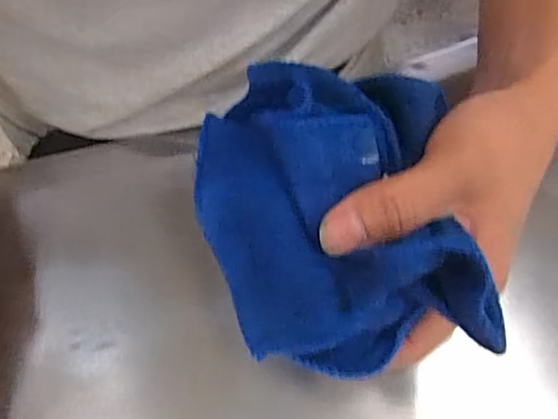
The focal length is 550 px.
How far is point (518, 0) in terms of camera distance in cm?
28.4

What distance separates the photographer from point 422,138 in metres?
0.238

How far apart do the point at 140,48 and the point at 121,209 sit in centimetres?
9.6

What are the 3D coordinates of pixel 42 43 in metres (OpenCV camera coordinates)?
(-0.138, -0.097, 0.323)

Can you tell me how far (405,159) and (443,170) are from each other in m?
0.026

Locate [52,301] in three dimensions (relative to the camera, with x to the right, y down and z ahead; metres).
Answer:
(-0.128, 0.052, 0.313)

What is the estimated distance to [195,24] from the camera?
302 mm

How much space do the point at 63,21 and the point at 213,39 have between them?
83mm

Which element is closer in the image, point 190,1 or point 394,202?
point 394,202

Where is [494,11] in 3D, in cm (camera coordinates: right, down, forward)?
(11.9, -10.9, 29.8)

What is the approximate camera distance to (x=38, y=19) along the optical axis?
30.8cm

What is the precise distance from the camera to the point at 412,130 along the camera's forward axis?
0.243 m

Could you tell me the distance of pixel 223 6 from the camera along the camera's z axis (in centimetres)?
29.3

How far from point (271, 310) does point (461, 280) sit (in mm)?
78

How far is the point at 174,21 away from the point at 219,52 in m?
0.030

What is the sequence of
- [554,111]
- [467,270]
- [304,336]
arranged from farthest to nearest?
[554,111], [304,336], [467,270]

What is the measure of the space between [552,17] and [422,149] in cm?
10.1

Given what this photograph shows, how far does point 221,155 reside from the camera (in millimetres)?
248

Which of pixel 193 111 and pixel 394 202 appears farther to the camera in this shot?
pixel 193 111

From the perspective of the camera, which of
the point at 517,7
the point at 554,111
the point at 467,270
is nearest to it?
the point at 467,270

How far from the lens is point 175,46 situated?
0.312 meters

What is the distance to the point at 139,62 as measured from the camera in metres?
0.321
